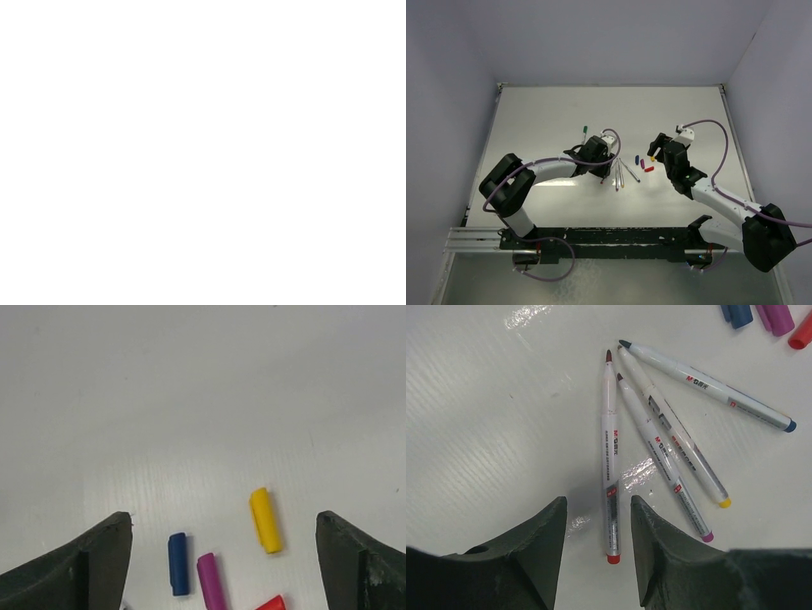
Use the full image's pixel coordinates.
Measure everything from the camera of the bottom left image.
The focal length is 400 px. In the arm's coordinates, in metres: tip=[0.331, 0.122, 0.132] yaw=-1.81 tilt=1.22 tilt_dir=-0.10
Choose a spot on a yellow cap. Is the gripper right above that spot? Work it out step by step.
Yellow cap: pixel (265, 520)
Going straight down, the gripper lands at: (291, 554)
Error right in the image ~ -0.013 m
Error up in the image ~ 0.021 m
Image right, in the arm's axes = (cos(yaw), sin(yaw)) = (cos(-1.81), sin(-1.81)) = (-0.237, -0.972)
Image up, in the arm's axes = (-sin(yaw), cos(yaw)) = (0.972, -0.237)
Move = error right * image right + error up * image up = -0.013 * (-0.237, -0.972) + 0.021 * (0.972, -0.237) = (0.023, 0.008) m
New position = tip + move = (0.331, 0.122) + (0.023, 0.008) = (0.354, 0.130) m
Distance to move = sqrt(0.023**2 + 0.008**2) = 0.024 m
Lined up (within 0.02 m)? 0.024 >= 0.02, so no
